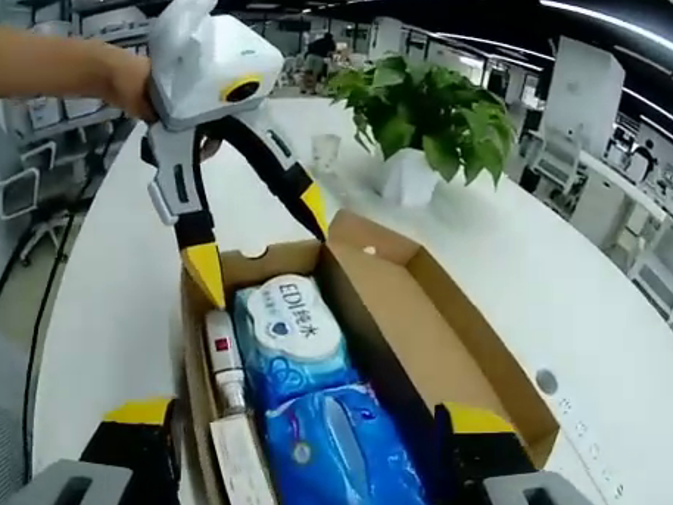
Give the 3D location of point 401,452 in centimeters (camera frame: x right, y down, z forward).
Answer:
(5.3, 15.2, 20.0)

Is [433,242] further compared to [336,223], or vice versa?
[433,242]

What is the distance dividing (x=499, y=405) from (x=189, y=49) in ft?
1.316

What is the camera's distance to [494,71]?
4.835 m

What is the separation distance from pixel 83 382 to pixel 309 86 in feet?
17.998

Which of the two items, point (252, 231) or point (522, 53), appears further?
point (522, 53)

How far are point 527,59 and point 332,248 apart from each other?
6.439m

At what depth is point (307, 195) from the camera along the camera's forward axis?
0.241 metres

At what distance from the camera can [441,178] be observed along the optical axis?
31.55 inches

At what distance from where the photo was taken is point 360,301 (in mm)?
275

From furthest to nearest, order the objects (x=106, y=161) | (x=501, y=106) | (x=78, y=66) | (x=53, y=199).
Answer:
(x=106, y=161) > (x=53, y=199) > (x=501, y=106) > (x=78, y=66)

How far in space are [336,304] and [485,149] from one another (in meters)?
0.395

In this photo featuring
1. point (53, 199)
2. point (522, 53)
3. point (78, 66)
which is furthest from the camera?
point (522, 53)

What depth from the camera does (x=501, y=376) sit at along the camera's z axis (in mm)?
288

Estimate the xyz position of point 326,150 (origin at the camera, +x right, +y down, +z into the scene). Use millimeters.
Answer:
(-20, -230, 679)

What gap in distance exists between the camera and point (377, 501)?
6.39 inches

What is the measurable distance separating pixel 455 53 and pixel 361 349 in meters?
6.807

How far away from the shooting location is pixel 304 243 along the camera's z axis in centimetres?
33.3

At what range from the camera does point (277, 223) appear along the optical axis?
51.9cm

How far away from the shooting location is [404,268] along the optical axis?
424 mm

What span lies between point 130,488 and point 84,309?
0.384 m

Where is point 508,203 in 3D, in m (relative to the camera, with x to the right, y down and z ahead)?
(0.473, -0.133, 0.753)

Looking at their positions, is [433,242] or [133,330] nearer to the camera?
[133,330]
